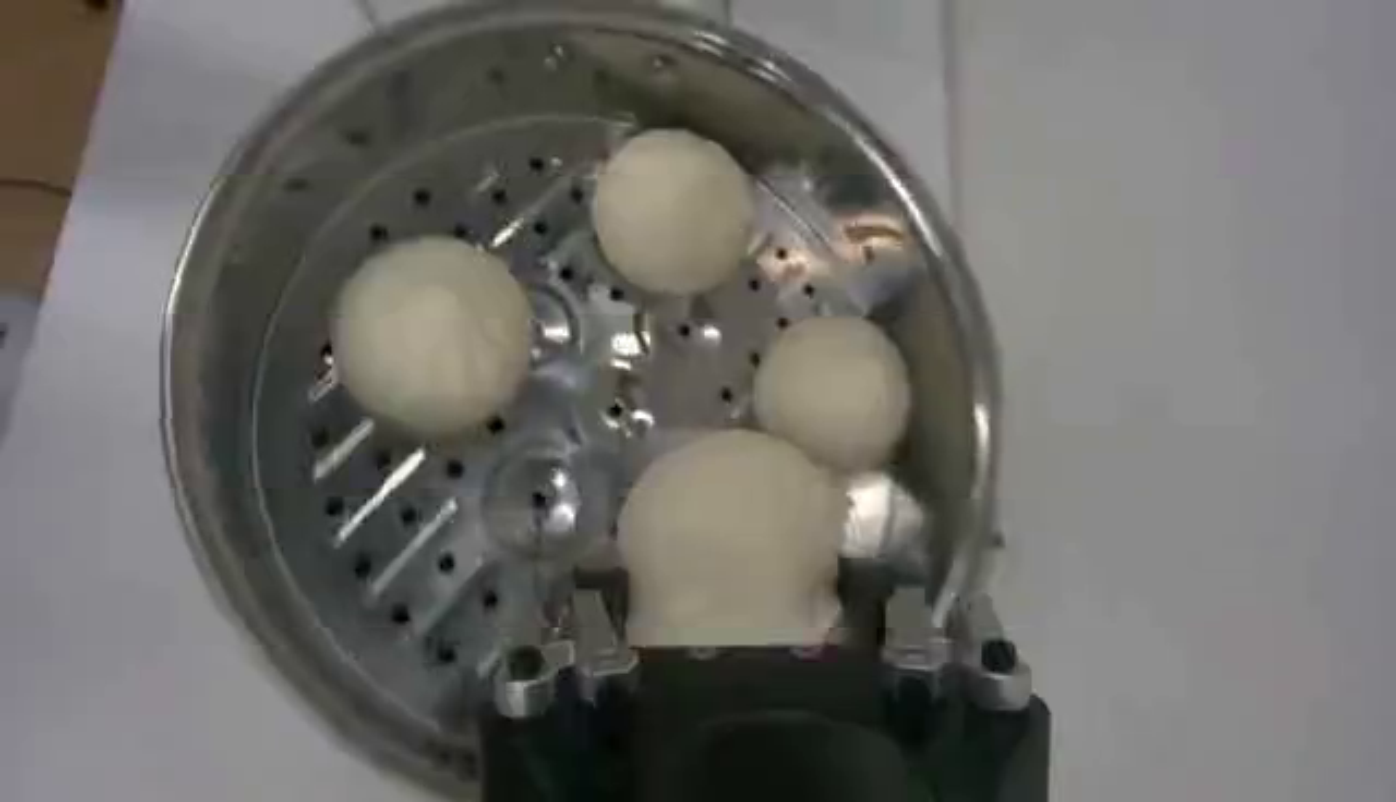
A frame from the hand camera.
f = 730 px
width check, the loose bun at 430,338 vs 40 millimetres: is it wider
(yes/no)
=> Yes.
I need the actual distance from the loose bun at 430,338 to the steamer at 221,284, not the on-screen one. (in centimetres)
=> About 6.4 centimetres, straight-line.
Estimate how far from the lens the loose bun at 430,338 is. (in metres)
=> The depth is 0.258 metres.
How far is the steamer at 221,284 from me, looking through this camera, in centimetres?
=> It's 22.0 centimetres away.
